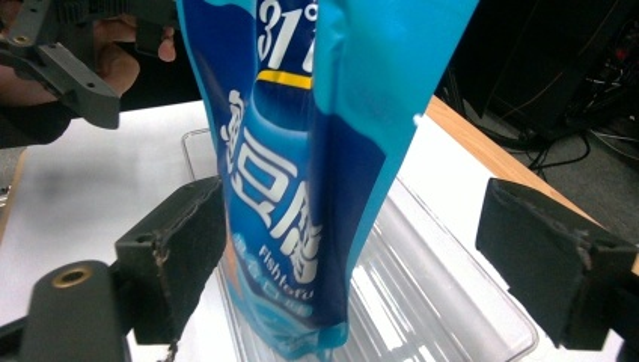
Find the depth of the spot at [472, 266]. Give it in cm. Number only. 30.0
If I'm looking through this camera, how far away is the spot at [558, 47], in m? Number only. 1.198
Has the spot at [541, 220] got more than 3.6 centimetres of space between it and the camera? Yes.
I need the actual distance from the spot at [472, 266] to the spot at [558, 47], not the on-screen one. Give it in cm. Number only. 129.7
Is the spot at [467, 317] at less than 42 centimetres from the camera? Yes.
